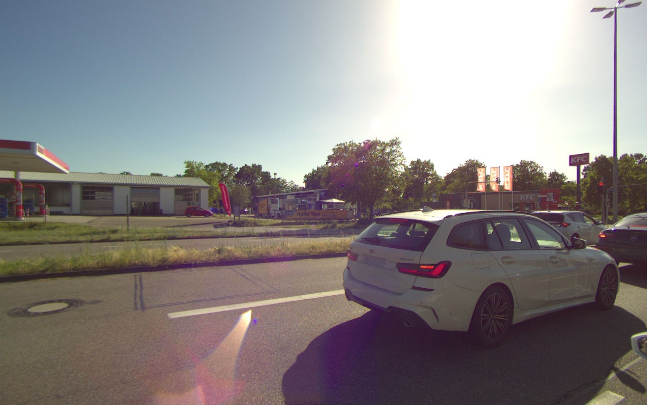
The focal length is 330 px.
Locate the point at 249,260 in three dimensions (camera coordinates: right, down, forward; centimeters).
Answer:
(-201, 138, 868)

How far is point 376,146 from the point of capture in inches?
1223

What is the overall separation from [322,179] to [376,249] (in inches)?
1154

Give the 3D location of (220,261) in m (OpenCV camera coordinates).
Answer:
(-2.64, 1.35, 8.32)

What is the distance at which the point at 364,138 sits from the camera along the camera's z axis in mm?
32886

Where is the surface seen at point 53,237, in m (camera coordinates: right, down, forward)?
(-13.67, 1.56, 16.63)

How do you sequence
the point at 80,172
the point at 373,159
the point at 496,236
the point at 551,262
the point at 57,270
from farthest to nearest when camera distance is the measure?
1. the point at 80,172
2. the point at 373,159
3. the point at 57,270
4. the point at 551,262
5. the point at 496,236

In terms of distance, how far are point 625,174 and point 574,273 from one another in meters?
81.4

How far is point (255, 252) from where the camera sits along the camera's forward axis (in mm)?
9047

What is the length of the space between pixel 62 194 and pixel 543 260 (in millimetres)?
56808

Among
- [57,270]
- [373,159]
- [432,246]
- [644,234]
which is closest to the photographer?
[432,246]

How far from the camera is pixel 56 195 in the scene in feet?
148

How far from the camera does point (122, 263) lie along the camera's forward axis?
24.3 ft

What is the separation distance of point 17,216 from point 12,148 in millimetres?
5951

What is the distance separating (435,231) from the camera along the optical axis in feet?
11.7

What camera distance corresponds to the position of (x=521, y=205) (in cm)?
7321

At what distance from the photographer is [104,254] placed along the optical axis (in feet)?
24.4

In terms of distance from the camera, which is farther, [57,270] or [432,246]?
[57,270]

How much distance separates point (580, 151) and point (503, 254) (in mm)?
95656

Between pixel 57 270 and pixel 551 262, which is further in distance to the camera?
pixel 57 270

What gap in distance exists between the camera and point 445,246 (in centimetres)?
350

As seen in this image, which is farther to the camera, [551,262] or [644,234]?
[644,234]

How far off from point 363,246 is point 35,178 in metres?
55.7
